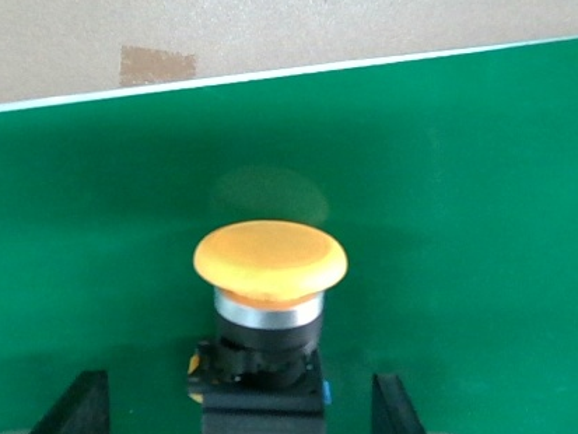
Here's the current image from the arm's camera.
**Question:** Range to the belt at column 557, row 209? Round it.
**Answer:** ~0.16 m.

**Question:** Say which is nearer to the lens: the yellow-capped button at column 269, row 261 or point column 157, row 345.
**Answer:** The yellow-capped button at column 269, row 261.

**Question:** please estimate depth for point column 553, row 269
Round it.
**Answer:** ~0.16 m.

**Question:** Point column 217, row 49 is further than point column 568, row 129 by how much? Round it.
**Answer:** ~0.06 m.

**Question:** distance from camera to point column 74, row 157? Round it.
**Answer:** ~0.15 m.

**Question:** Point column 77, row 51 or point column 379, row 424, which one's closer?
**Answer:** Point column 379, row 424.

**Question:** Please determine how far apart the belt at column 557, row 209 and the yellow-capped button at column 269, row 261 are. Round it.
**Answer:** ~0.09 m.

